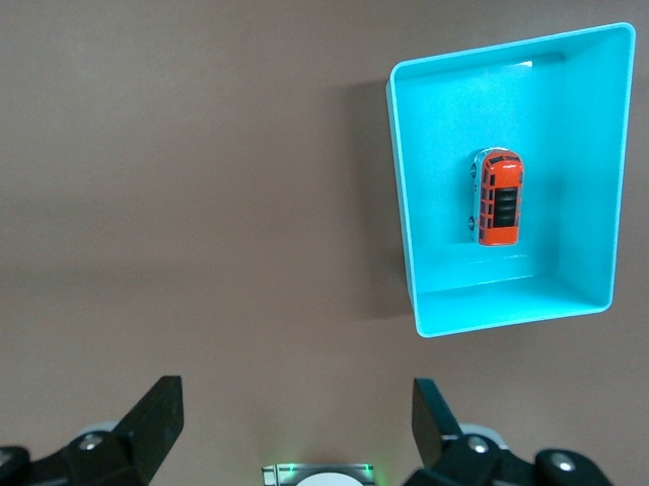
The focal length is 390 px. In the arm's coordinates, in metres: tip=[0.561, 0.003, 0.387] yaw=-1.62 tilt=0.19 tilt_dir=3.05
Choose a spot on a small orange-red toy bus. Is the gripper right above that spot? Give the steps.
Small orange-red toy bus: at (497, 169)
Going straight down, the gripper lands at: (318, 202)
Gap right in the image ≈ 0.217 m
Gap up in the image ≈ 0.051 m
Image right, in the arm's axes = (cos(yaw), sin(yaw)) = (cos(-1.62), sin(-1.62)) = (-0.049, -0.999)
Image up, in the arm's axes = (-sin(yaw), cos(yaw)) = (0.999, -0.049)
Move = gap right · image right + gap up · image up = 0.217 · (-0.049, -0.999) + 0.051 · (0.999, -0.049) = (0.040, -0.219) m
Goal = tip + move = (0.561, 0.003) + (0.040, -0.219) = (0.601, -0.216) m
Length of the move = √(0.040² + (-0.219)²) = 0.223 m
Lined up (within 0.02 m)? 0.223 ≥ 0.02, so no
